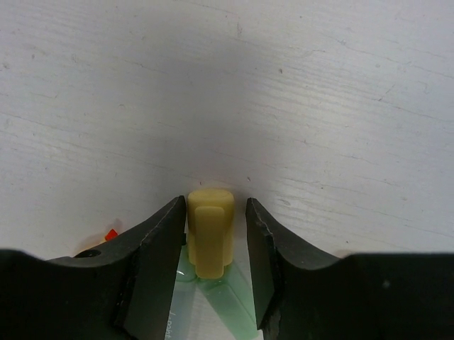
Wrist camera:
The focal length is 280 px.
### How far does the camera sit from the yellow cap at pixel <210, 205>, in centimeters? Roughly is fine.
13cm

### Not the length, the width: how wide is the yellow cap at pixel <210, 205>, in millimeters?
22mm

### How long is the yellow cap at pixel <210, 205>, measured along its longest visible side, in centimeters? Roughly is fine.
5cm

